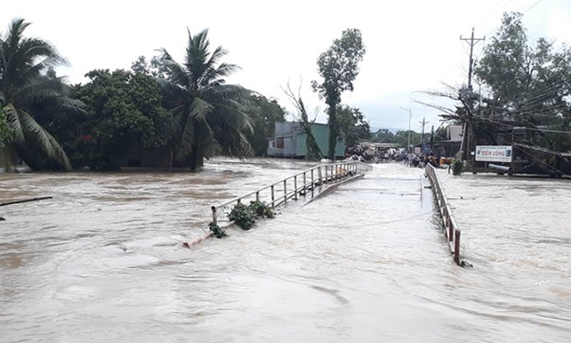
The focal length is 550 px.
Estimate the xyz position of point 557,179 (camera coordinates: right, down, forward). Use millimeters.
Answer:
(15482, 461, 30567)

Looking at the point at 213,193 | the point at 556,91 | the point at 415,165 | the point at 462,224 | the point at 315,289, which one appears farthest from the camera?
the point at 415,165

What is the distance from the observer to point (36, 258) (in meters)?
8.25

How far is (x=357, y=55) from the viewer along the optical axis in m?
50.6

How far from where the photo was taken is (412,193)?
20.3 m

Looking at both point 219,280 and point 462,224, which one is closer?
point 219,280

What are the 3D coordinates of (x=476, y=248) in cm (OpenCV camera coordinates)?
(350, 140, 994)

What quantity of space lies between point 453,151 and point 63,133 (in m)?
37.2

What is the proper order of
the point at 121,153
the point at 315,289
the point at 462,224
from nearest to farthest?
1. the point at 315,289
2. the point at 462,224
3. the point at 121,153

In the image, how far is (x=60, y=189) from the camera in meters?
19.6

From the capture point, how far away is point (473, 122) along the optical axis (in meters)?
33.5

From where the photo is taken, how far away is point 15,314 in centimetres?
559

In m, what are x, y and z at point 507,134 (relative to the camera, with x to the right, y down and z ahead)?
(13.96, -2.35, 33.79)

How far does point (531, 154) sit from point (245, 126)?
1737cm

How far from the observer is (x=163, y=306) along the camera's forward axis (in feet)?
19.0

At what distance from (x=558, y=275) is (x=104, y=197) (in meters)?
13.4

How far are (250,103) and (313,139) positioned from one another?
7141mm

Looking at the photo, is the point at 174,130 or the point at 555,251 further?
the point at 174,130

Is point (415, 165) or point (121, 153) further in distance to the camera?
point (415, 165)

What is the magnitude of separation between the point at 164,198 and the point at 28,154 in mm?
16102

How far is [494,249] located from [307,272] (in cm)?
409

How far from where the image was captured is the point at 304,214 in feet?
46.4

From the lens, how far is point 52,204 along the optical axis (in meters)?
15.1
